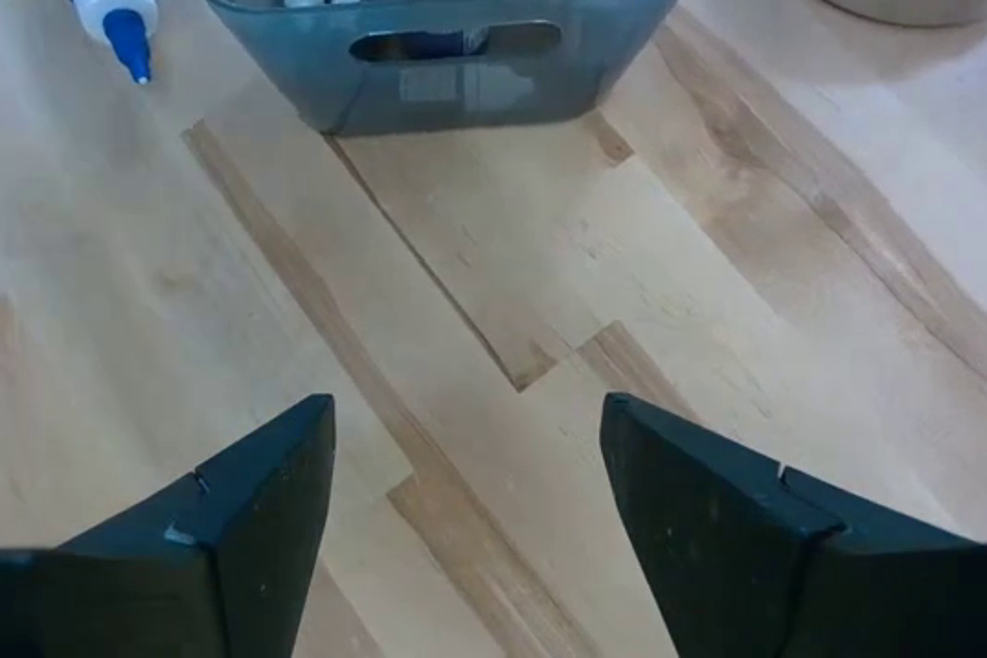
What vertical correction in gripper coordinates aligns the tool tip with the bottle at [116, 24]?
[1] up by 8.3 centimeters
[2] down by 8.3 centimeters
1

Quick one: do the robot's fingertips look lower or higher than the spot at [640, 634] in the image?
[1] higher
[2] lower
1

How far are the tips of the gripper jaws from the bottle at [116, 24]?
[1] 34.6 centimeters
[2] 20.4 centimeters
2

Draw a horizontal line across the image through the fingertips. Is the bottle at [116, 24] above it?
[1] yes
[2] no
1

